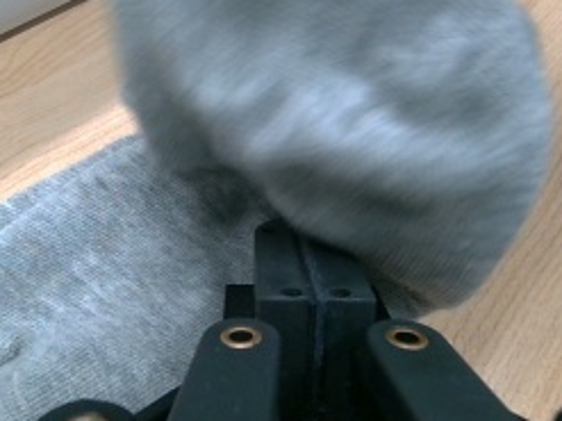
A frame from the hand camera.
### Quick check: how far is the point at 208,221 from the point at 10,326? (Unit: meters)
Approximately 0.044 meters.

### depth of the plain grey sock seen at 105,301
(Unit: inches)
3.7 inches or so.

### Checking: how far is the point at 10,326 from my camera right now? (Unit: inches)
It's roughly 3.5 inches from the lens.

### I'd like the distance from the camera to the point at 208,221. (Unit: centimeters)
10.4 centimeters.

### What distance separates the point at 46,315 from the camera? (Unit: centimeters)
Its depth is about 9.1 centimeters.

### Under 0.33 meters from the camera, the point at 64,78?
Yes

